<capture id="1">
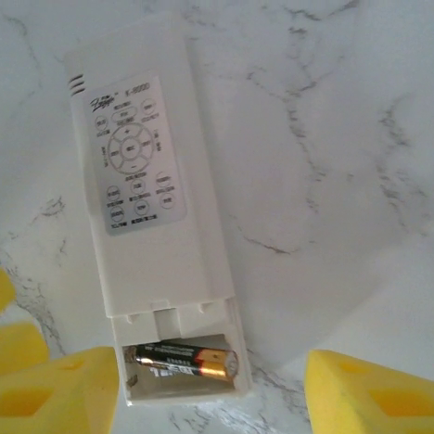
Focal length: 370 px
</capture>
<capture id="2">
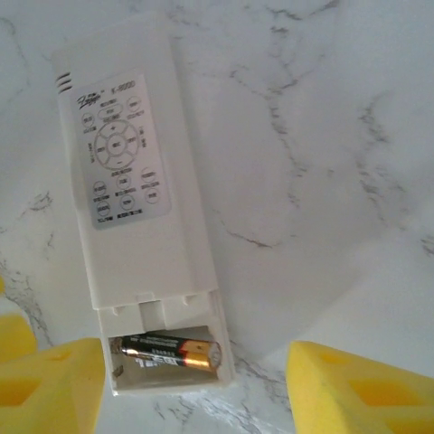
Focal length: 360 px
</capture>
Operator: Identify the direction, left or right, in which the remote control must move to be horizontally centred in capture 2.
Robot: Right
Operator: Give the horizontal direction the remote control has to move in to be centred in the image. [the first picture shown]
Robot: Right
